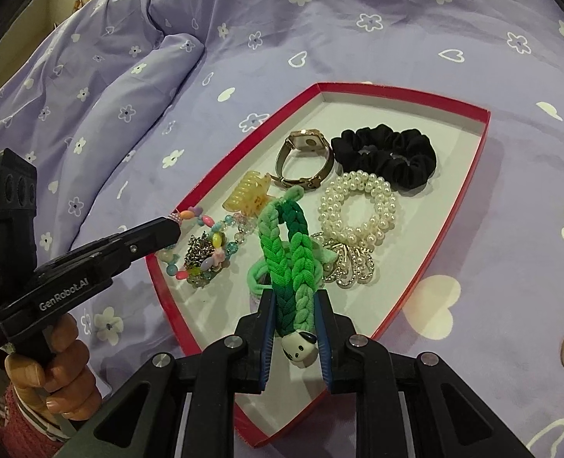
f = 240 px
<question>Which one is less deep in the scene, the spot at pixel (341, 108) or the spot at pixel (152, 227)?</question>
<answer>the spot at pixel (152, 227)</answer>
<question>What distance is the spot at pixel (119, 264) from the camera at?</question>
<answer>111 millimetres</answer>
<question>For the spot at pixel (295, 170) and the spot at pixel (243, 269), which is farther from the camera?</question>
<answer>the spot at pixel (295, 170)</answer>
<question>Give an estimate of the distance between the spot at pixel (341, 108) and the spot at pixel (397, 120).</question>
<answer>73 millimetres</answer>
<question>Please report the distance between the lens and the spot at pixel (381, 161).</question>
<answer>158 millimetres</answer>
<question>Range to the spot at pixel (397, 120)?</question>
<answer>199 millimetres</answer>
